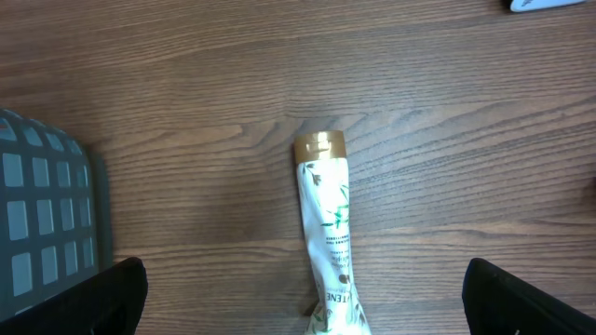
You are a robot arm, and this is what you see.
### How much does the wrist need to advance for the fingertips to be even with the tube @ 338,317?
0.100 m

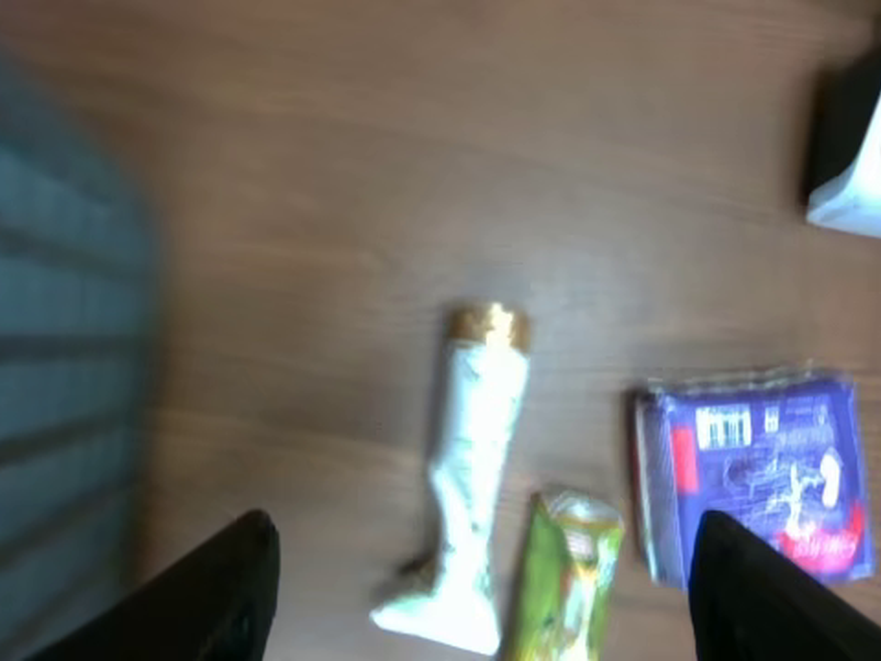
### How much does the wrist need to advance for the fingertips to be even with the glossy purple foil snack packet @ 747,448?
0.217 m

